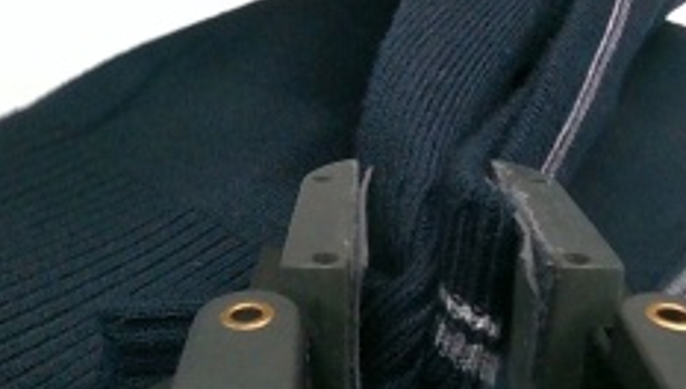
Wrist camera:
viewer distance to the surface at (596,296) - 3.1 in
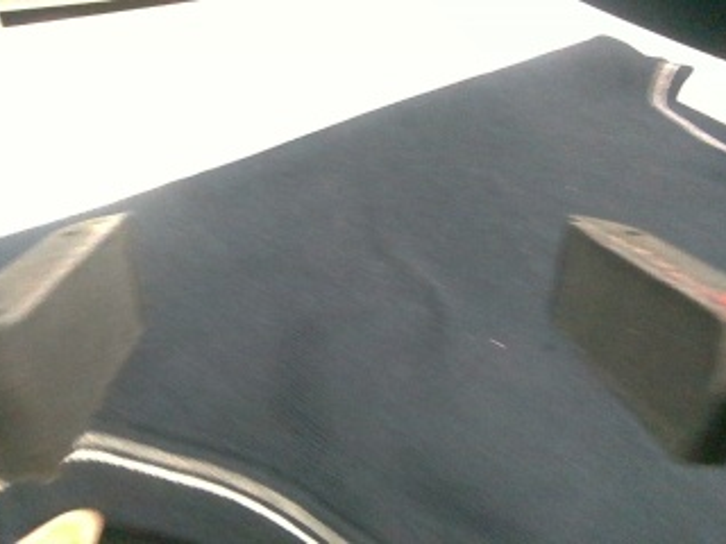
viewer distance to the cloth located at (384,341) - 7.8 in
